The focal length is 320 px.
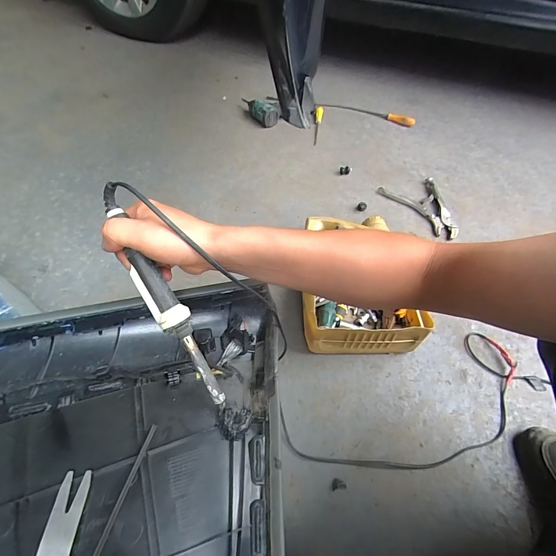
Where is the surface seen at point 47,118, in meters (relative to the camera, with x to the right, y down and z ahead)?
(-0.736, -0.509, 1.015)

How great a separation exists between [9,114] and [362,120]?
1158mm

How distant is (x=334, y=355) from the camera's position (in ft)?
1.890

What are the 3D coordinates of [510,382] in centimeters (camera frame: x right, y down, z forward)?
(41.5, 18.6, 56.7)

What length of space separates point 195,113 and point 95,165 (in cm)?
35.0

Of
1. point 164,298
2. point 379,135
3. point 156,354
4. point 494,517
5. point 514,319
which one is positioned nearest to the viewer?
point 514,319

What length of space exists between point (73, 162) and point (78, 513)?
90.2 centimetres

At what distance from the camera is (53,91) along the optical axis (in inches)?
43.92

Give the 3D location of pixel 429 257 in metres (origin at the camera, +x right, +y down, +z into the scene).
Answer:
(0.154, -0.021, 0.322)

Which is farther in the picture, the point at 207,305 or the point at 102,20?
the point at 102,20

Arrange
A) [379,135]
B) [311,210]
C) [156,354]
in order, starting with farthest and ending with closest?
[379,135] → [311,210] → [156,354]

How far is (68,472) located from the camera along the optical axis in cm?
26.9

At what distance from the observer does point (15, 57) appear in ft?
3.976

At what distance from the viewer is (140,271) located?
0.979 feet

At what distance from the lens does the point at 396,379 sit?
0.562m

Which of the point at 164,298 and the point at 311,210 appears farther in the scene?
the point at 311,210

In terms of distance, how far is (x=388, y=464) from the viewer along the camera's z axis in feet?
1.581

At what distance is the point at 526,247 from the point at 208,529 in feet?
1.152

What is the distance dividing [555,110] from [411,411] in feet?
5.008

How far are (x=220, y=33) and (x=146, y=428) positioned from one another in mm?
1675

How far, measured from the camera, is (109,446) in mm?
291

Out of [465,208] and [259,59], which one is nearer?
[465,208]

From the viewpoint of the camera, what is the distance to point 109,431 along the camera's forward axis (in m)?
0.300
